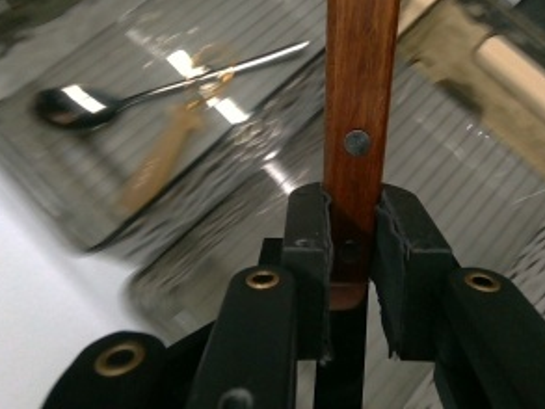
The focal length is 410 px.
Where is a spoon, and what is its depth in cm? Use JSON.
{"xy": [75, 106], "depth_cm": 25.2}
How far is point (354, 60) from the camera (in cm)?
7.9
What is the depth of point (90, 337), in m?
0.232
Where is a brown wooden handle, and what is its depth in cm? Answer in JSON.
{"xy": [151, 175], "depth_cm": 26.2}
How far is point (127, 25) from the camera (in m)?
0.293
